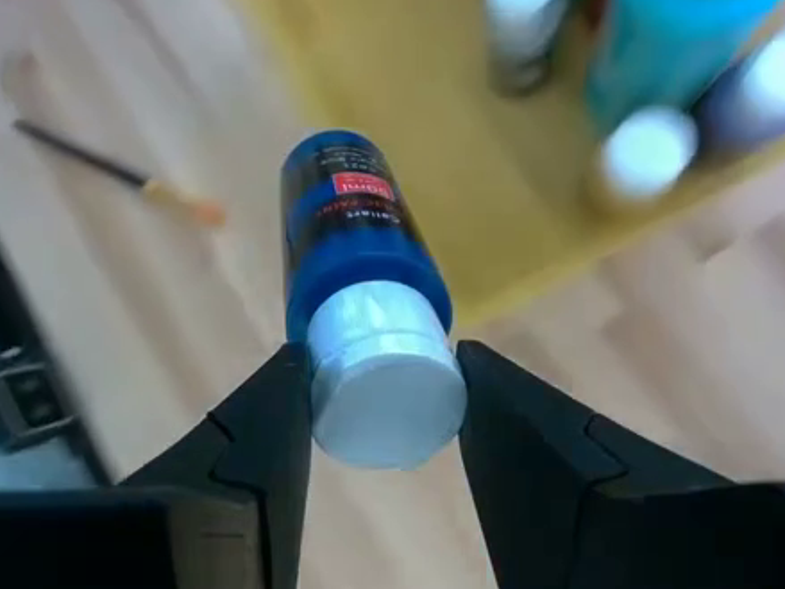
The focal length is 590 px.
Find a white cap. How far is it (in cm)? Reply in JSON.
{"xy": [388, 387], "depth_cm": 9.6}
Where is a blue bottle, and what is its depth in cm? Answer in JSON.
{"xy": [369, 301], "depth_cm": 10.6}
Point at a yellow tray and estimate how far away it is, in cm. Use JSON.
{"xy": [369, 18], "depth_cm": 34.6}
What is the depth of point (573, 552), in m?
0.07
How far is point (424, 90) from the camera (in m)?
0.33
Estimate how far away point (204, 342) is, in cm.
37.0
